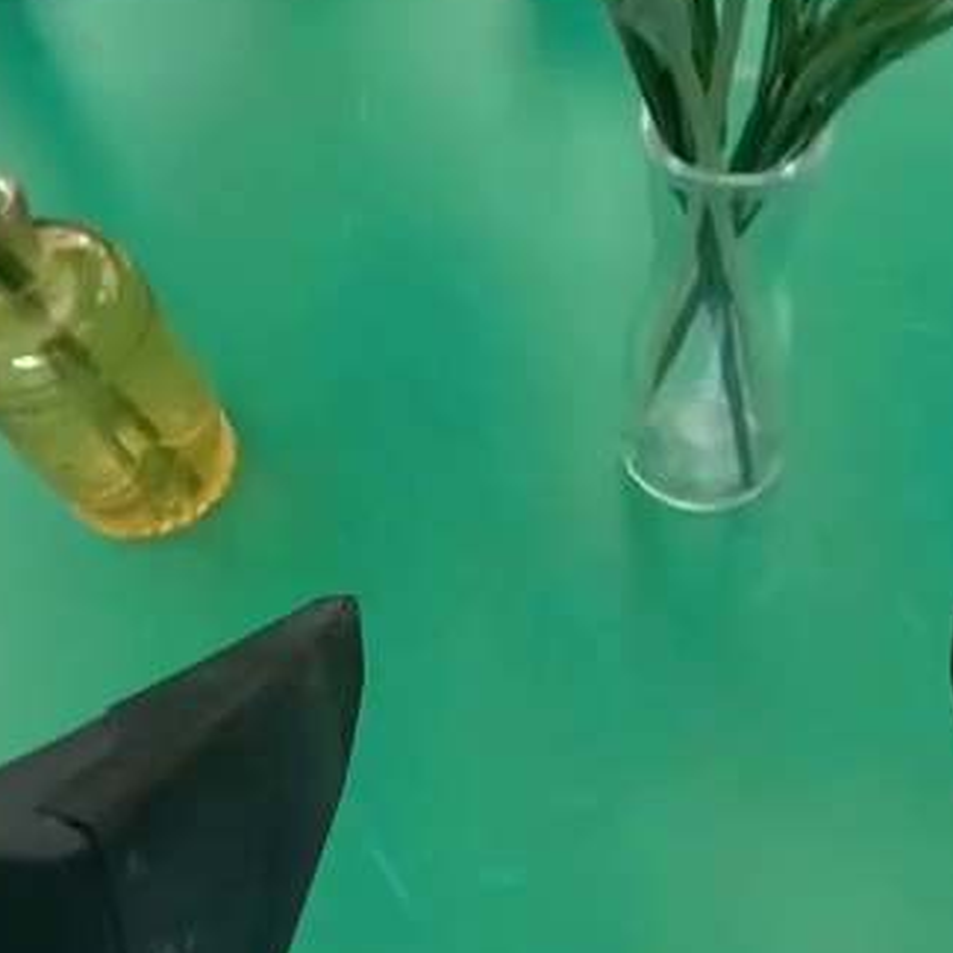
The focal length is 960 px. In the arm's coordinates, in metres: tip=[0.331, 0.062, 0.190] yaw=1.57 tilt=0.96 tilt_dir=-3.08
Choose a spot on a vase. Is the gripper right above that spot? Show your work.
Vase: at (48, 339)
Where the gripper would land: (666, 927)
Gap right in the picture ~ -0.171 m
Gap up in the picture ~ 0.142 m
Picture right, in the arm's axes = (cos(yaw), sin(yaw)) = (cos(1.57), sin(1.57)) = (0.001, 1.000)
Picture up, in the arm's axes = (-sin(yaw), cos(yaw)) = (-1.000, 0.001)
Move = gap right * picture right + gap up * picture up = -0.171 * (0.001, 1.000) + 0.142 * (-1.000, 0.001) = (-0.142, -0.171) m
Target = tip + move = (0.331, 0.062) + (-0.142, -0.171) = (0.189, -0.109) m
Length of the move = sqrt((-0.142)**2 + (-0.171)**2) = 0.222 m
Lined up (within 0.02 m)? 0.222 >= 0.02, so no
